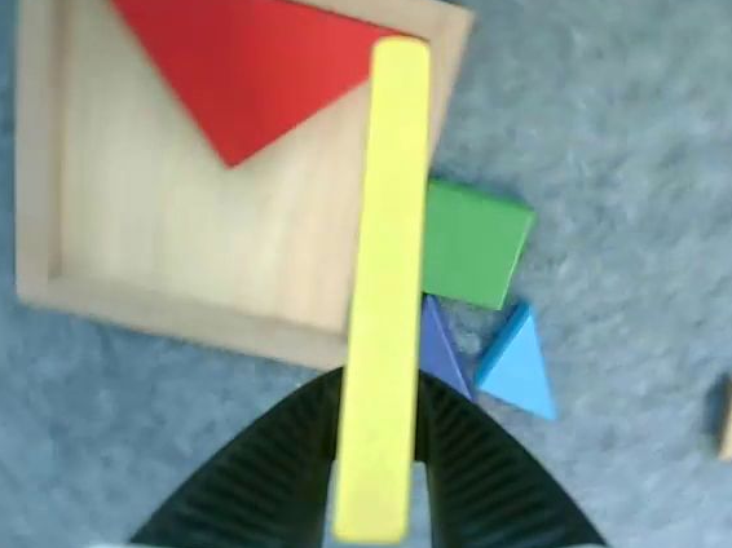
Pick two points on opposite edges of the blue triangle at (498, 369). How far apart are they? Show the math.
Actual span ≈ 2.5 cm
Edge pixels: (473, 376), (543, 359)
Apparent span = √((543 - 473)² + (376 - 359)²) = 72 px
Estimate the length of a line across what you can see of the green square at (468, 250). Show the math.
Actual span ≈ 3.7 cm
Edge pixels: (456, 300), (484, 191)
Apparent span = √((484 - 456)² + (300 - 191)²) = 113 px
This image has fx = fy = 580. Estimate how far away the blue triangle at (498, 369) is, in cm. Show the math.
Distance = focal length · actual span / apparent span = 580 · 2.5 / 72 = 20.1 cm
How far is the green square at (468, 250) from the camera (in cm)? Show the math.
Distance = focal length · actual span / apparent span = 580 · 3.7 / 113 = 19.0 cm
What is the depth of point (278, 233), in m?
0.19
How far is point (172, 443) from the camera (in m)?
0.23
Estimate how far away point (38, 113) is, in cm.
17.7
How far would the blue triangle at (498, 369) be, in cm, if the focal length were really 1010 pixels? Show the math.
Distance = focal length · actual span / apparent span = 1010 · 2.5 / 72 = 35.1 cm
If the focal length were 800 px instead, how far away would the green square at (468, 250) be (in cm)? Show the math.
Distance = focal length · actual span / apparent span = 800 · 3.7 / 113 = 26.2 cm
